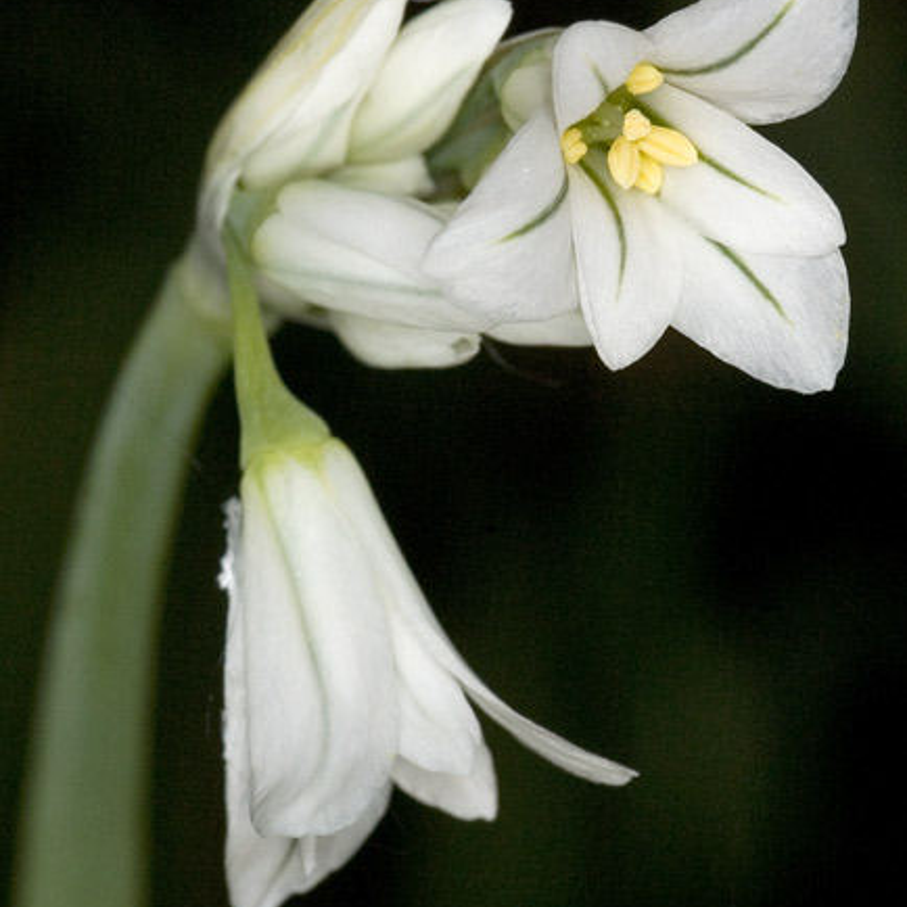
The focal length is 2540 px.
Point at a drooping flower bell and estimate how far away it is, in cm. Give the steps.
Pixel: (335, 650)
Edges: (235, 218), (366, 832)
Size in pixels = sqrt((366 - 235)^2 + (832 - 218)^2) = 628 px
Actual size: about 2.3 cm
Distance = focal length * actual size / size in pixels = 2540 * 2.3 / 628 = 9.3 cm
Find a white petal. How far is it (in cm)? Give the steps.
Pixel: (310, 653)
Edges: (293, 456), (327, 832)
Size in pixels = sqrt((327 - 293)^2 + (832 - 456)^2) = 378 px
Actual size: about 1.4 cm
Distance = focal length * actual size / size in pixels = 2540 * 1.4 / 378 = 9.4 cm
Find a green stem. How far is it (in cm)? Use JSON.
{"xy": [260, 368], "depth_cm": 9.6}
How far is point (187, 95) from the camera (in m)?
0.138
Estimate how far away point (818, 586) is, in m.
0.134
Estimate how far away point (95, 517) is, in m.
0.107
